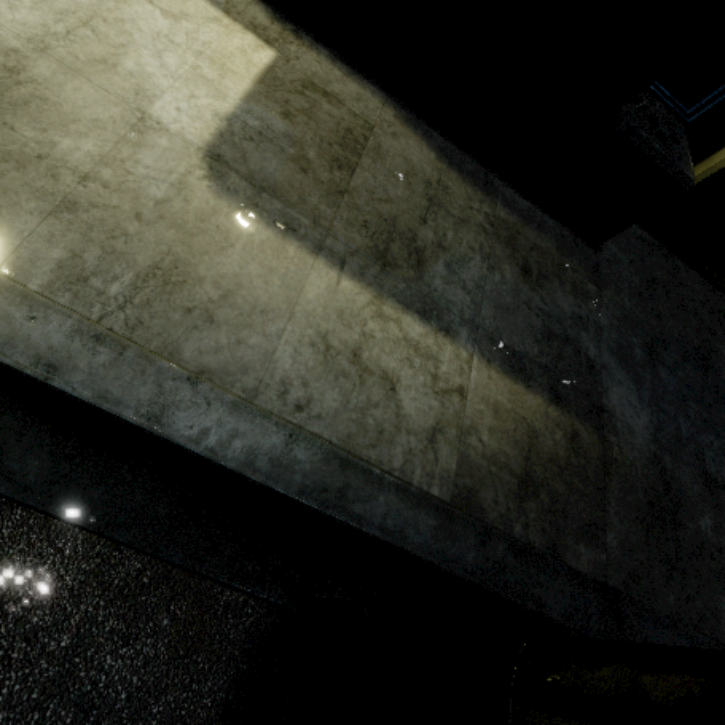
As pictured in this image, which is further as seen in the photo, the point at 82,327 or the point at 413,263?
the point at 413,263

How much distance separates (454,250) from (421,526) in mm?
2006

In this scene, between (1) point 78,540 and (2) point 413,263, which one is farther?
(2) point 413,263

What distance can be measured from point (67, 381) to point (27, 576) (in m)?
0.77

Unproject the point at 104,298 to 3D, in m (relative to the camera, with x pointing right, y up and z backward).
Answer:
(-1.19, 0.30, -2.31)

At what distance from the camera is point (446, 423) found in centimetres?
313

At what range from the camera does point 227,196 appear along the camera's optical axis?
9.40 ft

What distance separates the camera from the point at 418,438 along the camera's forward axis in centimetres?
298

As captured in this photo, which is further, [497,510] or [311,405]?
[497,510]

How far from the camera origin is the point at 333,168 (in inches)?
134

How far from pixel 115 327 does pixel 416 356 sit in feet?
5.65

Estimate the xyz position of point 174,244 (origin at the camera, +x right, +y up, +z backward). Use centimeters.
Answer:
(-98, 62, -259)

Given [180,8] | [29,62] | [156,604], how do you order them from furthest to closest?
[180,8] → [29,62] → [156,604]

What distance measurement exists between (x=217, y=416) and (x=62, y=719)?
1219mm

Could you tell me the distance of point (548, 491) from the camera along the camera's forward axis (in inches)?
133

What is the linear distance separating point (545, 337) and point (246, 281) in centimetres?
239

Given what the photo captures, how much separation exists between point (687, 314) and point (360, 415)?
432cm

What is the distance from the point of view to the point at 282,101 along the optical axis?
339cm

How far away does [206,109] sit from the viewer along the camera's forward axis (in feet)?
9.89

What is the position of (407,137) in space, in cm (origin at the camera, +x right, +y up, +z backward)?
(36, 182, -398)

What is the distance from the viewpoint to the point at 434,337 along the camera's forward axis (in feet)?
10.9

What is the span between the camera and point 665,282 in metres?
5.40

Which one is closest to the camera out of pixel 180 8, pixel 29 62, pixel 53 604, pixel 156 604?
pixel 53 604
